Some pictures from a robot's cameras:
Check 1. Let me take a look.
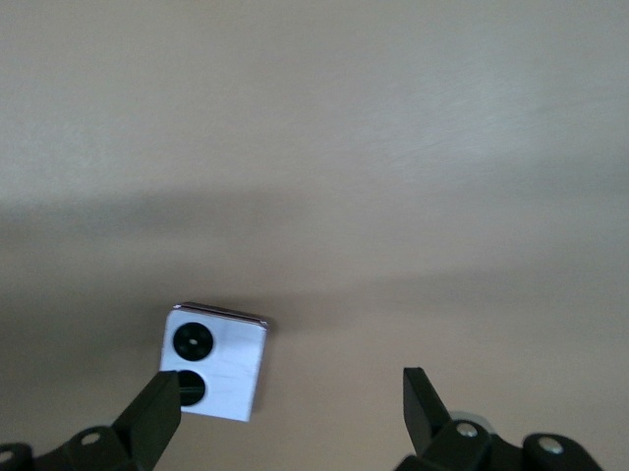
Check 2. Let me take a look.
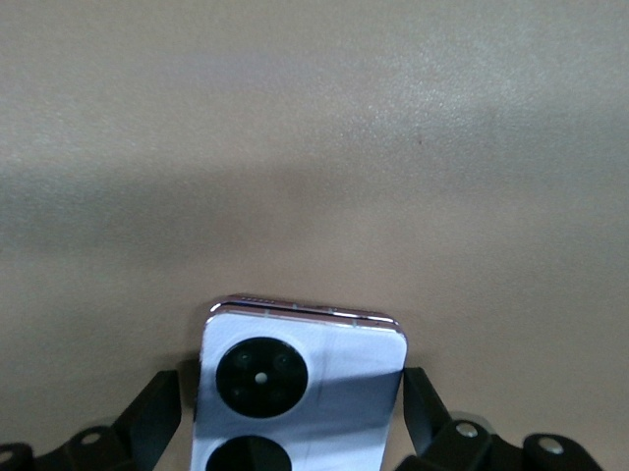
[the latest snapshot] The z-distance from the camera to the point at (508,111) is 13.7 centimetres.
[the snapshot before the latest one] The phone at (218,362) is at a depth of 29.2 centimetres.
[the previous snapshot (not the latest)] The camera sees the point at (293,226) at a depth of 29.3 centimetres.
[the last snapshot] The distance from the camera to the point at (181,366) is 14.6 centimetres.
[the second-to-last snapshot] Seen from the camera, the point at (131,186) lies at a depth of 28.3 centimetres.
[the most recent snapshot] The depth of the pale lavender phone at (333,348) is 13.3 centimetres.
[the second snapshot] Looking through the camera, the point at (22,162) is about 12.7 centimetres away.
